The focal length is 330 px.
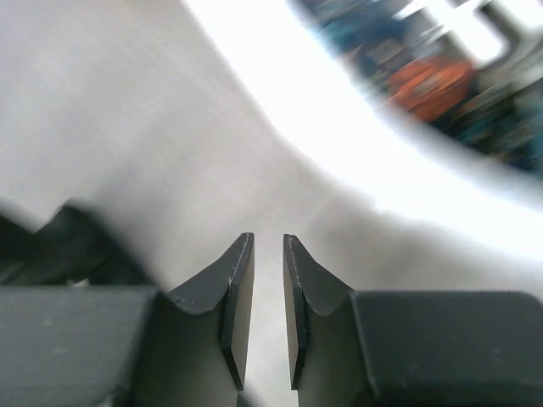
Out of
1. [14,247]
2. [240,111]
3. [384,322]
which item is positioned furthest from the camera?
[240,111]

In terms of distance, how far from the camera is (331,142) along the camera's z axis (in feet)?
0.76

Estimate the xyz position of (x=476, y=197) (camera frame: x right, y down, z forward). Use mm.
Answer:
(123, -4, 199)

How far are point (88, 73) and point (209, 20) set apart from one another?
0.438 ft

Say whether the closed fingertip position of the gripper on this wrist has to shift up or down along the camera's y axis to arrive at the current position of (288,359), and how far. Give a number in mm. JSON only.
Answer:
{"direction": "down", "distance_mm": 88}

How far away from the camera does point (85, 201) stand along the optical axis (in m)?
0.30

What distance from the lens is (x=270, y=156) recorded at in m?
0.24

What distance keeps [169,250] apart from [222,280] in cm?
18.6

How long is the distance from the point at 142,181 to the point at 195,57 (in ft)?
0.37

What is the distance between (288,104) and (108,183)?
0.17 meters

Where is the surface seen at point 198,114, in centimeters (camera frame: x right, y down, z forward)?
(-6.1, -7.2, 26.9)

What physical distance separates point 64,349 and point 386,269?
0.20 meters

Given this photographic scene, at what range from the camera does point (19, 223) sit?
22.0 centimetres

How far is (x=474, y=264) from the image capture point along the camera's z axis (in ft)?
0.64

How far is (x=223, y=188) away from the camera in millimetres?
254

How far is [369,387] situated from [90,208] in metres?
0.32

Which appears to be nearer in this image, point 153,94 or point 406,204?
point 406,204

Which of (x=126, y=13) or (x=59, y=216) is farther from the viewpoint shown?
(x=126, y=13)

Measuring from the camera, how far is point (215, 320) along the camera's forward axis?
0.06 meters

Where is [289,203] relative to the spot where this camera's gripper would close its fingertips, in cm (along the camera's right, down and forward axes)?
(1.5, -1.7, 8.7)

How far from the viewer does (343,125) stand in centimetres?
22.9

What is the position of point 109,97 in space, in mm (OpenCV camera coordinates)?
(-151, -98, 303)

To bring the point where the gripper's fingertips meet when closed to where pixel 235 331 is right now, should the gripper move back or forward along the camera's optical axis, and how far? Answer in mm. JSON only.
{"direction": "back", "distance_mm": 62}

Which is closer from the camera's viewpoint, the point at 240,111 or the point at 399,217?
the point at 399,217

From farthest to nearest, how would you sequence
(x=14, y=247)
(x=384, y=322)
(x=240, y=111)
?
1. (x=240, y=111)
2. (x=14, y=247)
3. (x=384, y=322)

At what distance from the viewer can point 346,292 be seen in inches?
3.36

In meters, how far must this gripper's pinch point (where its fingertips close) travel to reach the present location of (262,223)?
0.09
